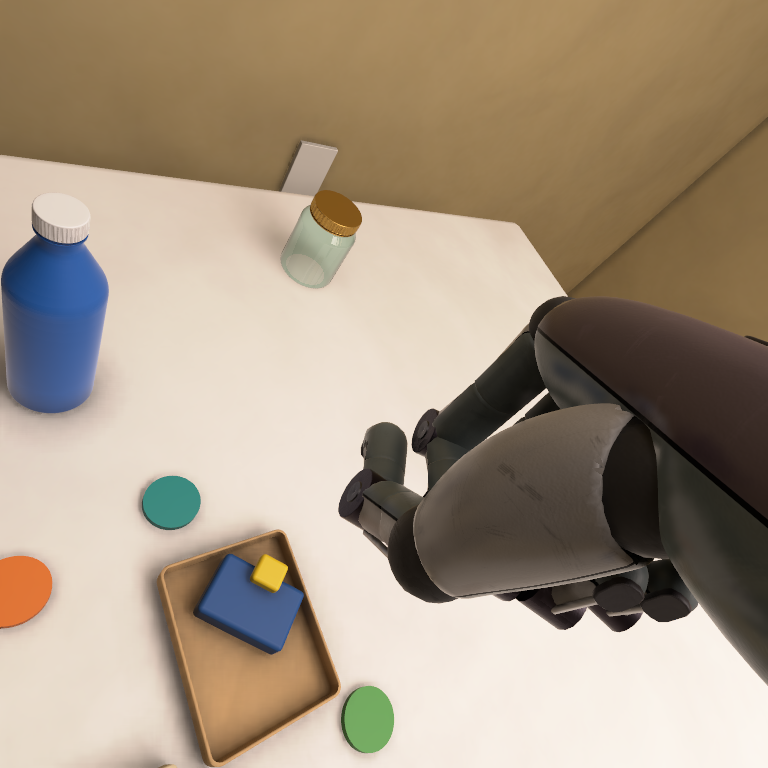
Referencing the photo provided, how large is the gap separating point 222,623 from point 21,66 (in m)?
0.92

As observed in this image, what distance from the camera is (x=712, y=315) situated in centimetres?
222.7

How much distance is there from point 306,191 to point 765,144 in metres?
1.92

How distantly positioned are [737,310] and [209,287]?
227.4 cm

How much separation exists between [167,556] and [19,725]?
159mm

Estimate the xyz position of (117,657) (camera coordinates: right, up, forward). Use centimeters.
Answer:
(-23.1, -23.7, 43.8)

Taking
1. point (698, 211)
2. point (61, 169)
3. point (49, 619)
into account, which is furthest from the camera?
point (698, 211)

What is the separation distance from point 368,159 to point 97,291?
3.375ft

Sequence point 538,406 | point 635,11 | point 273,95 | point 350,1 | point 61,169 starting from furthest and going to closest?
point 635,11 > point 273,95 > point 350,1 > point 61,169 > point 538,406

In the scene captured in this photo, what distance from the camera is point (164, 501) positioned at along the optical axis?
519 mm

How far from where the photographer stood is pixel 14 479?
471mm

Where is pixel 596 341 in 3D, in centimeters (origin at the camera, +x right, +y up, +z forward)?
(4.1, 0.8, 9.7)

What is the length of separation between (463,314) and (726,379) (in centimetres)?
93.7

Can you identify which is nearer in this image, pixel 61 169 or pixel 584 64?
pixel 61 169

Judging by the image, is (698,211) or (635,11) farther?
(698,211)

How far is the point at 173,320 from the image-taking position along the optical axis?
65.2 cm

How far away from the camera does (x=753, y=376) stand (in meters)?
0.07

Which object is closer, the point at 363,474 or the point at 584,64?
the point at 363,474

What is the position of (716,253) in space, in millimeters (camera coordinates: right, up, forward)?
(1436, 564, 2188)

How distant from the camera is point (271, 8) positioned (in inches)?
35.22

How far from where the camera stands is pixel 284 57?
0.98 m

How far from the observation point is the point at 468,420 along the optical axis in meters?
0.15

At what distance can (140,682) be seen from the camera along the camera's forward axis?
1.433 ft
